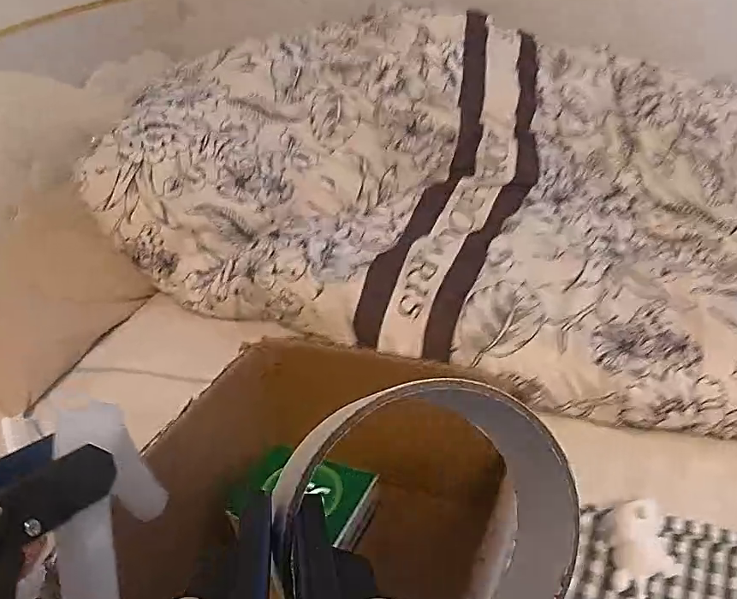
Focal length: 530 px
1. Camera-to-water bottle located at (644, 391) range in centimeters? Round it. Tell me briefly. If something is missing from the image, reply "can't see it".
can't see it
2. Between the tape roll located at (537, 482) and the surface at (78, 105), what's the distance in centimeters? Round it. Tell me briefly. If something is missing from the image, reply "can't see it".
That's roughly 139 cm.
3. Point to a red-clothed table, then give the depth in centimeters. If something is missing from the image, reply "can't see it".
can't see it
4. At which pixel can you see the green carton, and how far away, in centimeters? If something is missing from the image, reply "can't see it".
(341, 490), 36 cm
